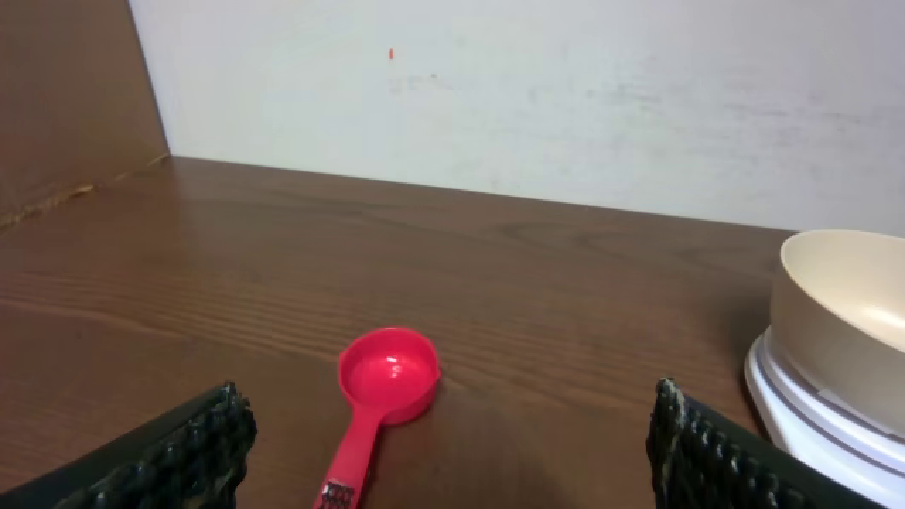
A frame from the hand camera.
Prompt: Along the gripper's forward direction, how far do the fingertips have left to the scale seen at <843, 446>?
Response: 0.114 meters along the approach axis.

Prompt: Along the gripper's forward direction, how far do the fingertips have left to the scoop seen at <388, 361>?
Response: 0.183 meters along the approach axis.

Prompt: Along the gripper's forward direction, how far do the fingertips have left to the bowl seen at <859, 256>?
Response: 0.231 meters along the approach axis.

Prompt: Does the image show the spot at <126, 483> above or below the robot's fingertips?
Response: In the image, the spot at <126, 483> is below the robot's fingertips.

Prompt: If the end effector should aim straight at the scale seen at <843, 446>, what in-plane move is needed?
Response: About 0.221 meters right and 0.139 meters down.

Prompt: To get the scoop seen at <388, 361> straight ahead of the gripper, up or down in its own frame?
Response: The gripper should go down.

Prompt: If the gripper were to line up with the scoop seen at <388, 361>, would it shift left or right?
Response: Left, judging by the image.

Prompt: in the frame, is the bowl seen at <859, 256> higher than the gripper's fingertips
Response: Yes.

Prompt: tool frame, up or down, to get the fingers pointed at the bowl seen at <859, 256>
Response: Go down.

